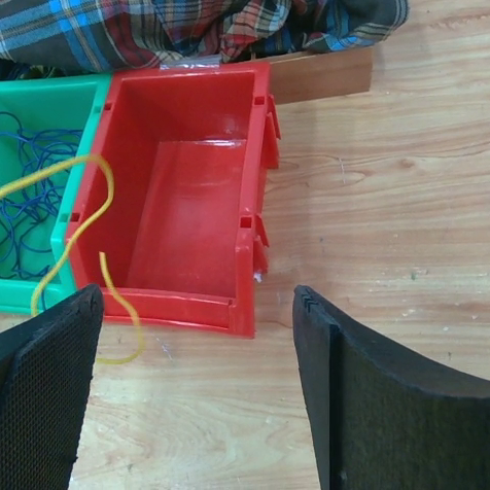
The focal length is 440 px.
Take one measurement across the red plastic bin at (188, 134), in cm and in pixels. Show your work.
True size ≈ 17.9 cm
Edge pixels: (160, 324), (195, 69)
Size in pixels = √((195 - 160)² + (324 - 69)²) = 257 px
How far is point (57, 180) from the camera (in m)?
0.40
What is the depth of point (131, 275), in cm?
34.6
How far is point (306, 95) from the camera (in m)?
0.37
